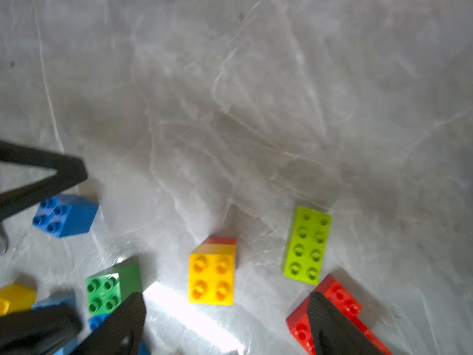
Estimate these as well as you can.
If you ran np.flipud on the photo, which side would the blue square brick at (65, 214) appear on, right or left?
Left
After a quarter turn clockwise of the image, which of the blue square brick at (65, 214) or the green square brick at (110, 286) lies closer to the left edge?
The green square brick
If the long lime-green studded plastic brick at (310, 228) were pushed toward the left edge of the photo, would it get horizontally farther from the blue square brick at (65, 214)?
No
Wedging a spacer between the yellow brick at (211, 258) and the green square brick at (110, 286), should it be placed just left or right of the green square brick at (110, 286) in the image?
Right
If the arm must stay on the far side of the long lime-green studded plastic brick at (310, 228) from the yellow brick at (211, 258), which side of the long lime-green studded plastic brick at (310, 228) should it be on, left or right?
Right
